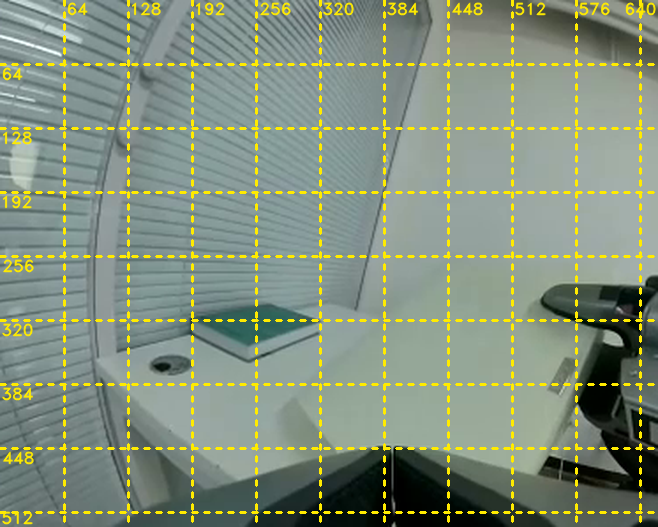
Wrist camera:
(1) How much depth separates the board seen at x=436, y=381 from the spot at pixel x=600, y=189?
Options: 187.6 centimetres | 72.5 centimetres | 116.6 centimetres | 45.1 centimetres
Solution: 72.5 centimetres
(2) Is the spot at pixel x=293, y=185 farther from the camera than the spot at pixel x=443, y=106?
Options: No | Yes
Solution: No
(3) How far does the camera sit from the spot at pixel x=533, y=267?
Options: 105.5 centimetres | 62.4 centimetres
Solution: 105.5 centimetres
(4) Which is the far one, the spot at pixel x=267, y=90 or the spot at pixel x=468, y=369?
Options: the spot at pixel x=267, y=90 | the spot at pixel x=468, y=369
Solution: the spot at pixel x=267, y=90
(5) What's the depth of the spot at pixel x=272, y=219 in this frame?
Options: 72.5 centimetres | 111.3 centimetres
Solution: 72.5 centimetres
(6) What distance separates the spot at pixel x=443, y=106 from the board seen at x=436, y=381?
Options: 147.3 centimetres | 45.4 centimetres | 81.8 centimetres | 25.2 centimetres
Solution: 147.3 centimetres
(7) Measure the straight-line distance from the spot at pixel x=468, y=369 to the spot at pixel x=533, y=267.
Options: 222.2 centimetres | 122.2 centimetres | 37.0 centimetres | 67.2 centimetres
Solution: 122.2 centimetres
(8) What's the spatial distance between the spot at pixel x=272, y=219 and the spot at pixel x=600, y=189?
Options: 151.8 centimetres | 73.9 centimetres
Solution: 151.8 centimetres
